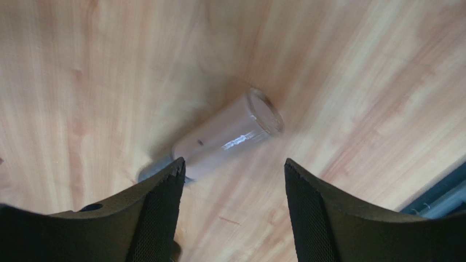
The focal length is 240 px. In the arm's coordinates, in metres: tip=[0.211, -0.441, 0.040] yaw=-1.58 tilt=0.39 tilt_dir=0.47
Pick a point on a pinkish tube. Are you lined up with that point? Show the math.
Pinkish tube: pixel (227, 136)
Spot straight below the gripper: (235, 161)
Error right in the picture ≈ -0.004 m
Error up in the picture ≈ 0.020 m
Picture right, in the arm's axes = (cos(yaw), sin(yaw)) = (cos(-1.58), sin(-1.58)) = (-0.009, -1.000)
Picture up, in the arm's axes = (-sin(yaw), cos(yaw)) = (1.000, -0.009)
Move = error right * picture right + error up * picture up = -0.004 * (-0.009, -1.000) + 0.020 * (1.000, -0.009) = (0.020, 0.004) m
Goal = tip + move = (0.211, -0.441) + (0.020, 0.004) = (0.231, -0.437) m
Length of the move = sqrt(0.020^2 + 0.004^2) = 0.02040 m
Lined up (within 0.02 m)? 0.02040 >= 0.02, so no
